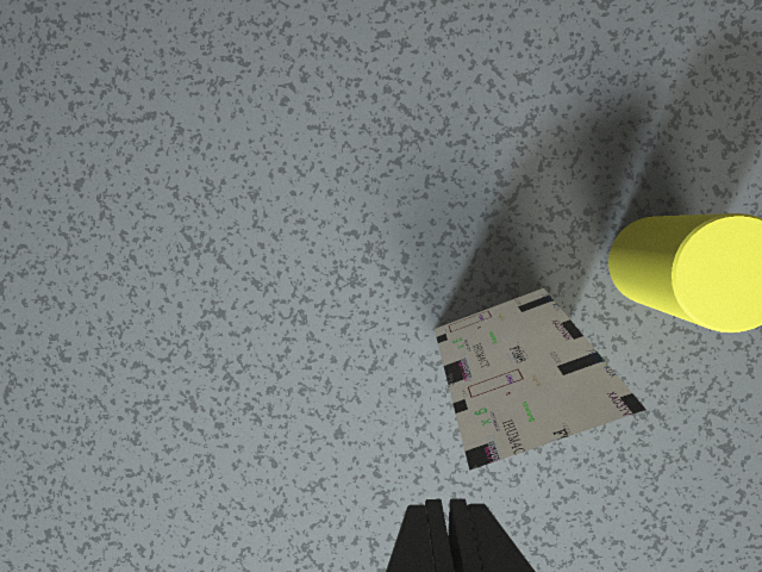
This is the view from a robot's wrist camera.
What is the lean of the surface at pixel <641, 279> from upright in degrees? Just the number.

0

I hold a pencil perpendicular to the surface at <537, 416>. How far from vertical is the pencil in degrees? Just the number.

76

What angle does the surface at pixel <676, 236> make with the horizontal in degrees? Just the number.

90

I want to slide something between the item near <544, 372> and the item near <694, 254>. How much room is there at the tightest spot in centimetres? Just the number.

3.7

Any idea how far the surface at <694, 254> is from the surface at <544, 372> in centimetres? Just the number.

7.9

